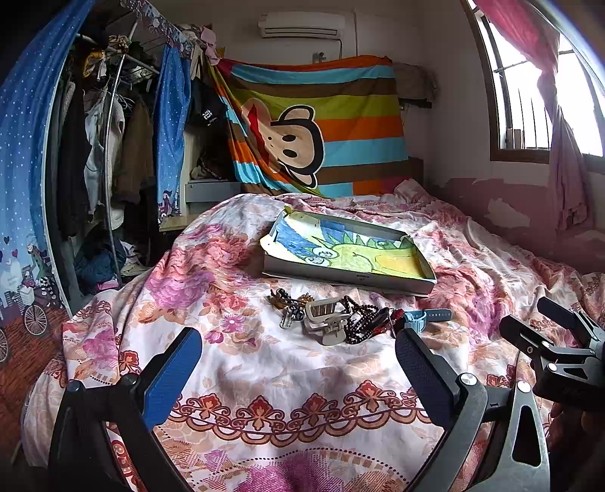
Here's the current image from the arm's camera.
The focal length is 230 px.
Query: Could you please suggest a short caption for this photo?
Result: Robot grippers over a floral bedspread
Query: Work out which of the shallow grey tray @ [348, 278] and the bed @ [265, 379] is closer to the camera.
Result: The bed.
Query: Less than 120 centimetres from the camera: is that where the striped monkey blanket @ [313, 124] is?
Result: No.
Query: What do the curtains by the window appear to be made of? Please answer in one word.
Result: Fabric
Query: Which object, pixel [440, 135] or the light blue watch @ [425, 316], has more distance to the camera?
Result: Pixel [440, 135].
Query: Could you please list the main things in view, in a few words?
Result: Bed, shallow box, small accessories, hanging clothes, curtains, window, air conditioner, gripper arms
